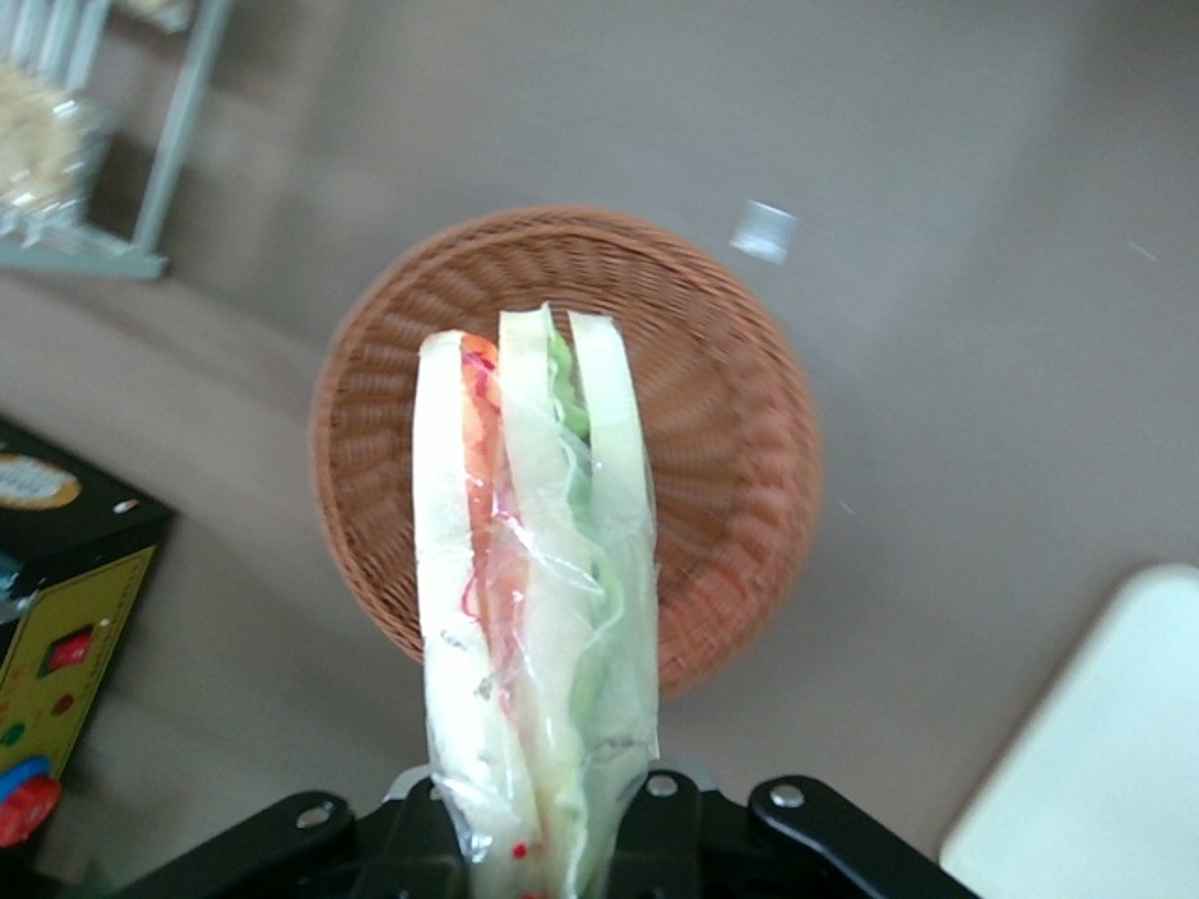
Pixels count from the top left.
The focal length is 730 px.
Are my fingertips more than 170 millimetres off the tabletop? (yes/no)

yes

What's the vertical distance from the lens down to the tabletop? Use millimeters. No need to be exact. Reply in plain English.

The camera is at 459 millimetres.

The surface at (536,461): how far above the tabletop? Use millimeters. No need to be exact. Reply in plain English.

Its height is 315 millimetres.

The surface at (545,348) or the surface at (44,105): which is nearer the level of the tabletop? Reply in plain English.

It's the surface at (44,105).

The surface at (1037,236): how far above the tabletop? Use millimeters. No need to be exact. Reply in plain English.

Its height is 0 millimetres.

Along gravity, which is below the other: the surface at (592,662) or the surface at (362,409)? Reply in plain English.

The surface at (362,409) is lower.

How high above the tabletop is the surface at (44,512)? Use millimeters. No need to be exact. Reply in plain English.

It's 80 millimetres up.

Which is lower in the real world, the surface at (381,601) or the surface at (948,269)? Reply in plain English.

It's the surface at (948,269).

